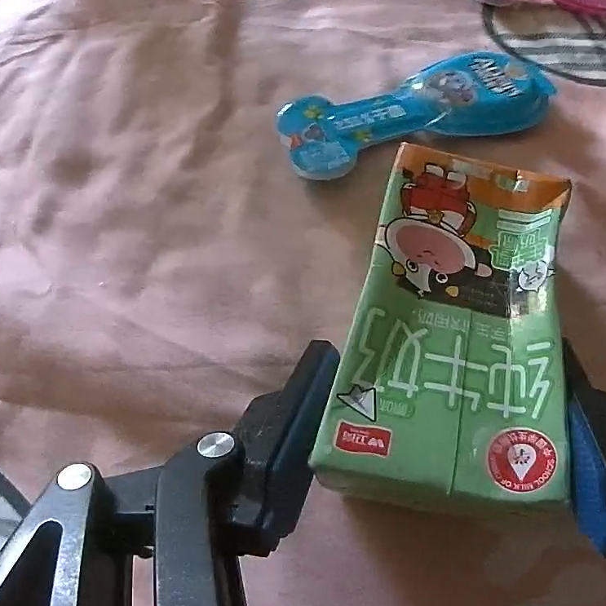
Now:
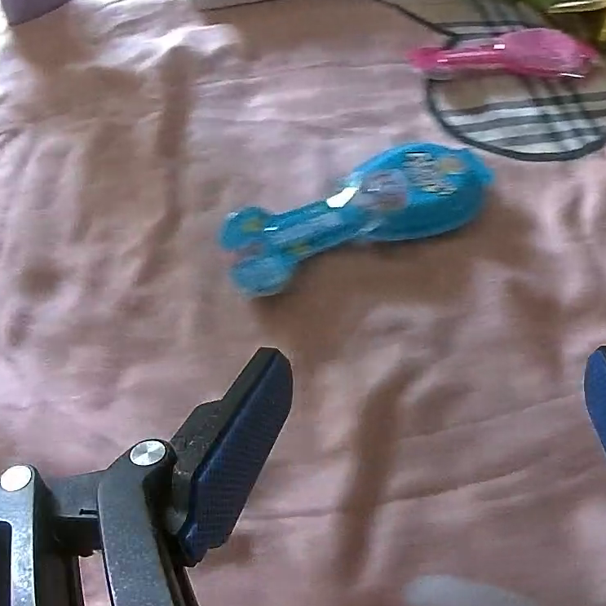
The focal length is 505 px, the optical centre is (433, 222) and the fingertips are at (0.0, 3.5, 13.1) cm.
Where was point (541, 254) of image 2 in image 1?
[603, 165]
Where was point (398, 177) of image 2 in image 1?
[464, 77]
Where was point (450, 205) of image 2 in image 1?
[517, 107]
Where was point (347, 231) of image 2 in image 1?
[411, 123]
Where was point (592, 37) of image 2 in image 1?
out of view
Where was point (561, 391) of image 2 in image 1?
out of view
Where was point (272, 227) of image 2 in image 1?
[333, 116]
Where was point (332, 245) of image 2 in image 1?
[395, 135]
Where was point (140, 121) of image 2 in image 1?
[192, 24]
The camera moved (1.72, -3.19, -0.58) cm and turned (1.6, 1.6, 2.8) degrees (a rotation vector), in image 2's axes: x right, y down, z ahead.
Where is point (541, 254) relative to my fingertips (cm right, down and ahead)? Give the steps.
Match in image 1: (603, 165)
Lens distortion: small
Without the rotation = (603, 165) rotated by (-1.6, -1.6, -2.8) degrees = (584, 172)
Shift in y = 172 − 254 = -82 px
Pixels from centre = 172 − 222 = -50 px
Depth = (focal length × move down − pixels from centre × move ahead) ÷ shift = (505 × (-3.19) − (-50) × (-0.58)) ÷ (-82) = (-1610.95 − 29) ÷ (-82) = -1639.95 ÷ (-82) = 20.0 cm
Right of the camera = (x − centre x) × depth ÷ focal length = (541 − 433) × 20.0 ÷ 505 = 4.3 cm
Down from the camera = (y − centre y) × depth ÷ focal length = (254 − 222) × 20.0 ÷ 505 = 1.3 cm
From the fingertips = (right, down, depth) − fingertips = (4.3, 1.3, 20.0) − (0.0, 3.5, 13.1) = (4.3, -2.2, 6.9) cm
Between the fingers? no
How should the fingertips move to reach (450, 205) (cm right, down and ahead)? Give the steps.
Match in image 1: (517, 107)
Lens distortion: small
Without the rotation = (517, 107) rotated by (-1.6, -1.6, -2.8) degrees = (497, 119)
Shift in y = 119 − 205 = -86 px
Pixels from centre = 119 − 222 = -103 px
Depth = (focal length × move down − pixels from centre × move ahead) ÷ shift = (505 × (-3.19) − (-103) × (-0.58)) ÷ (-86) = (-1610.95 − 59.74) ÷ (-86) = -1670.69 ÷ (-86) = 19.4 cm
Right of the camera = (x − centre x) × depth ÷ focal length = (450 − 433) × 19.4 ÷ 505 = 0.7 cm
Down from the camera = (y − centre y) × depth ÷ focal length = (205 − 222) × 19.4 ÷ 505 = -0.7 cm
From the fingertips = (right, down, depth) − fingertips = (0.7, -0.7, 19.4) − (0.0, 3.5, 13.1) = (0.7, -4.2, 6.3) cm
Between the fingers? no
